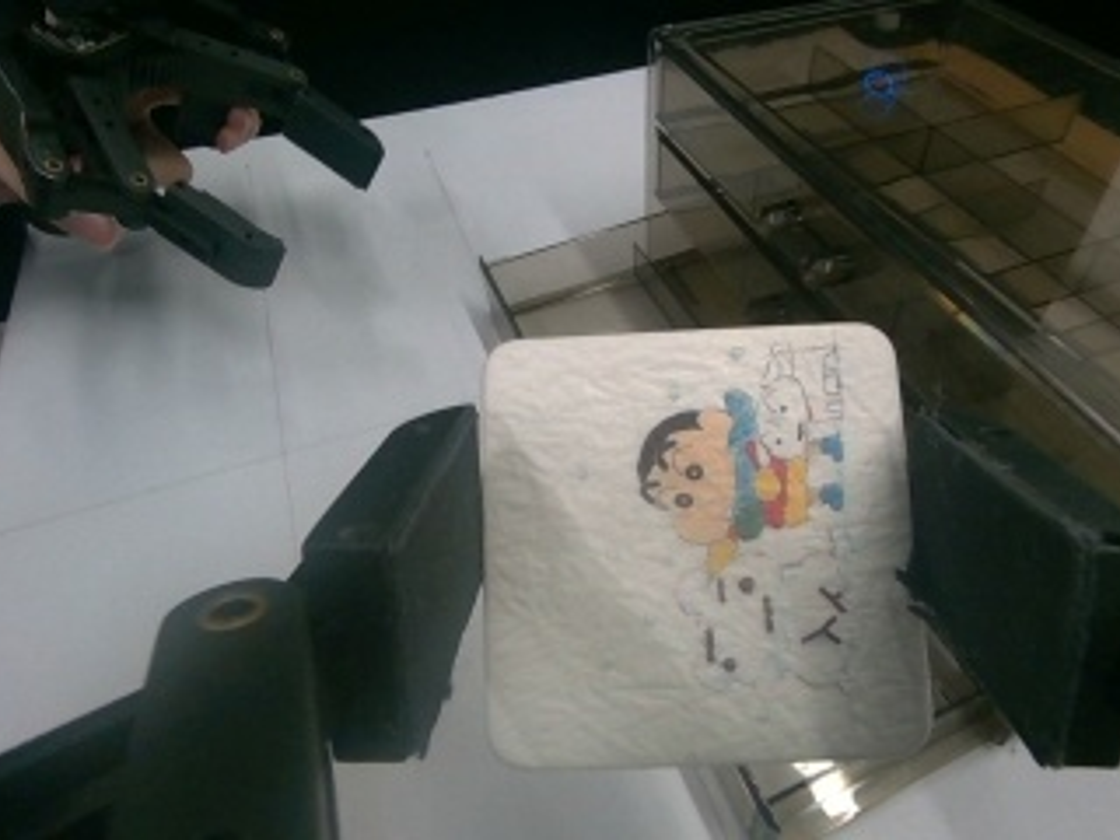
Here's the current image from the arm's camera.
Jaw opening for the cartoon card? -> ~5.3 centimeters
